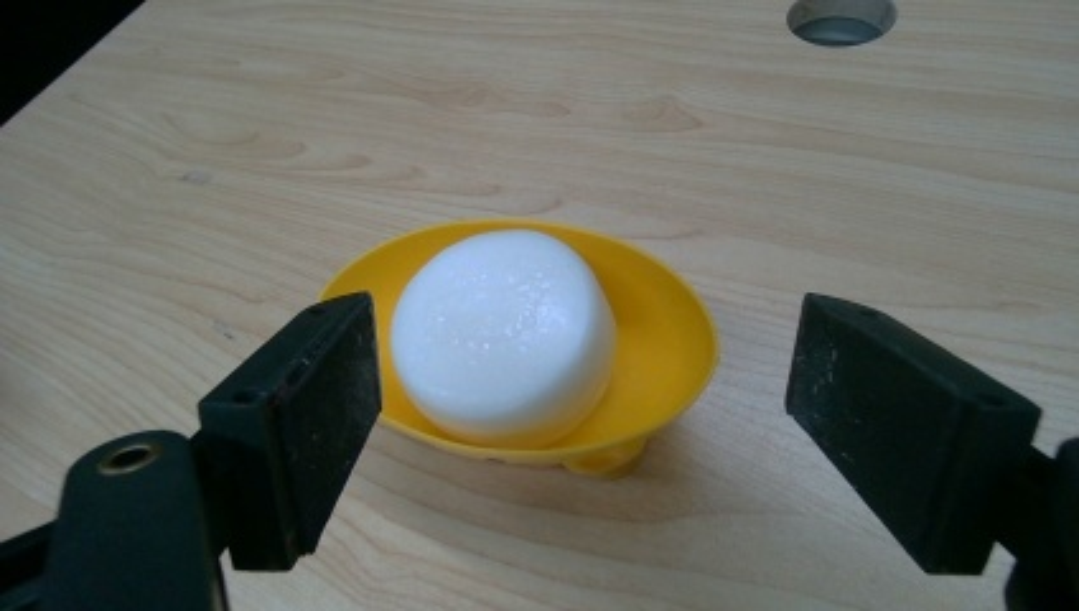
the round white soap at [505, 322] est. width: 0.061 metres
